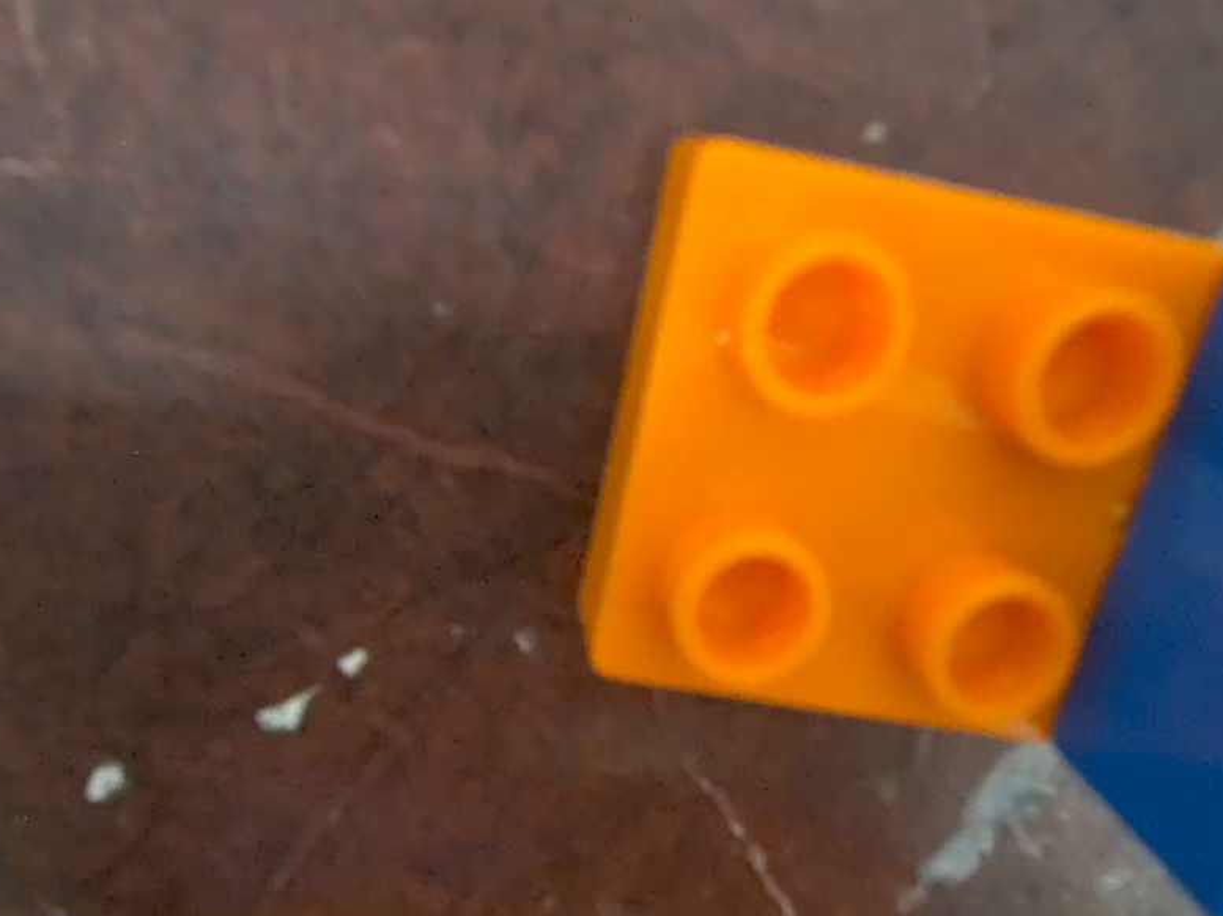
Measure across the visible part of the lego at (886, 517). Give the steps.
Real span ≈ 3.1 cm
Edge pixels: (846, 713), (955, 188)
Span in the image = √((955 - 846)² + (713 - 188)²) = 536 px
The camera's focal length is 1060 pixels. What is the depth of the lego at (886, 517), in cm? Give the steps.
Distance = focal length × real span / span in the image = 1060 × 3.1 / 536 = 6.1 cm
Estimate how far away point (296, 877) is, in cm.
8.6
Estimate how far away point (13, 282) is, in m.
0.069
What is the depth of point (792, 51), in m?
0.066
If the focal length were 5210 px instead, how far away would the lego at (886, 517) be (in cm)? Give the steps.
Distance = focal length × real span / span in the image = 5210 × 3.1 / 536 = 30.1 cm
